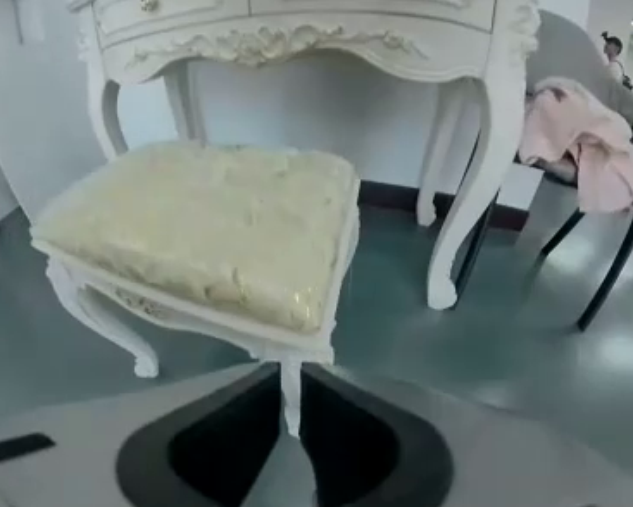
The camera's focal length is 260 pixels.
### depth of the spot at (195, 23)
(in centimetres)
Maybe 35.3 centimetres.

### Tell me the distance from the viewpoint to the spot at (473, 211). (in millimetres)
About 500 millimetres from the camera.

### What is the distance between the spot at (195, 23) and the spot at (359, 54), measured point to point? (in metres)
Around 0.318 metres, point to point.

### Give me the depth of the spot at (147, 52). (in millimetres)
383 millimetres or so.

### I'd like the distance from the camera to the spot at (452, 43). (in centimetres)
About 30.7 centimetres.

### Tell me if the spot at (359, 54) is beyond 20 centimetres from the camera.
Yes.

